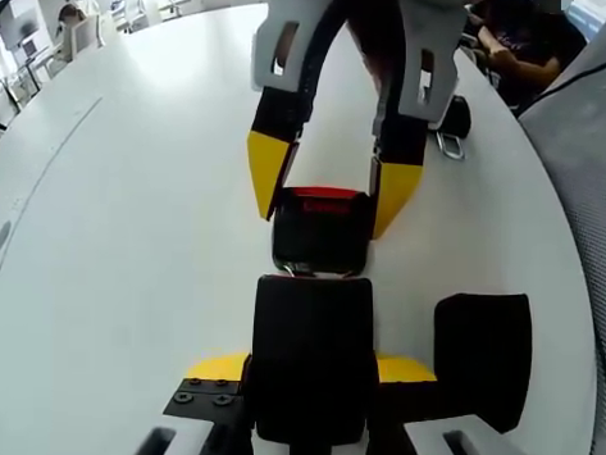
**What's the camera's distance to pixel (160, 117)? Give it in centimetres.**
approximately 22.3 centimetres

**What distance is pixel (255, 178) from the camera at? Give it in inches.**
approximately 5.2 inches

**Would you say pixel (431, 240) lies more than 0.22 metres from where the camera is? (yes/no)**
no

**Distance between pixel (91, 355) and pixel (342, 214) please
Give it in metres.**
approximately 0.167 metres

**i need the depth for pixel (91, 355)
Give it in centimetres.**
approximately 10.9 centimetres

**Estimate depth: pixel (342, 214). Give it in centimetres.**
approximately 13.4 centimetres

